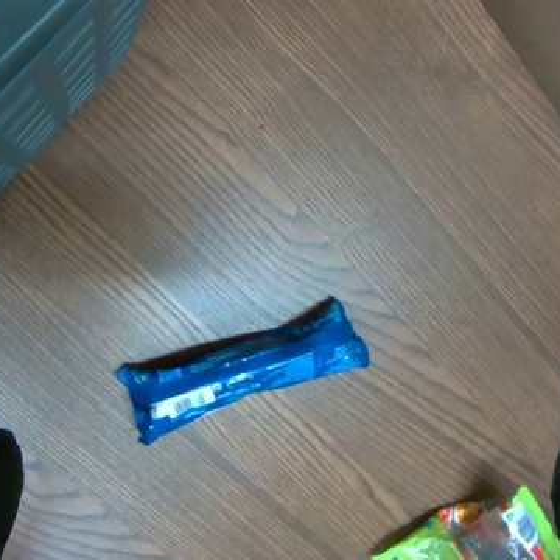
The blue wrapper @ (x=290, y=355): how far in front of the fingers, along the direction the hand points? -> 10.3 in.
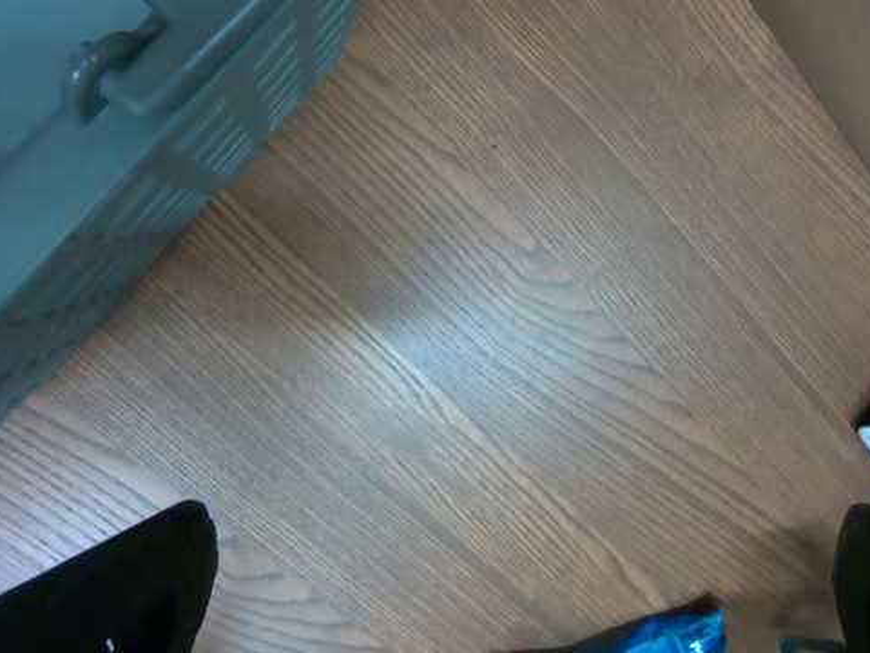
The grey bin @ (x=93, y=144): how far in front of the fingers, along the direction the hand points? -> 3.8 in.
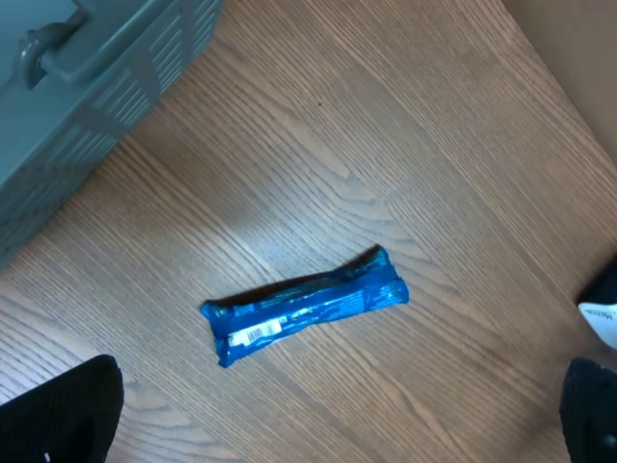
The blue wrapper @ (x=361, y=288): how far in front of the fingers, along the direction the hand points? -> 10.5 in.
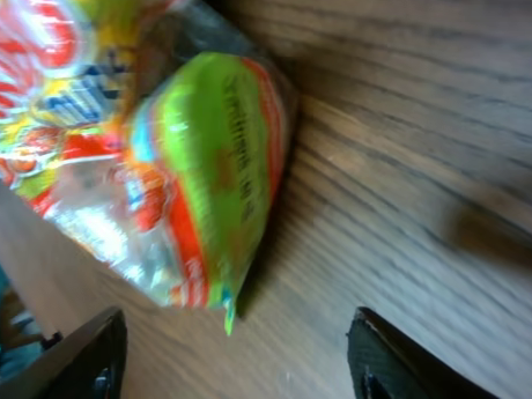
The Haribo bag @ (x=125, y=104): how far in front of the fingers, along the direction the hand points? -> 1.6 in.
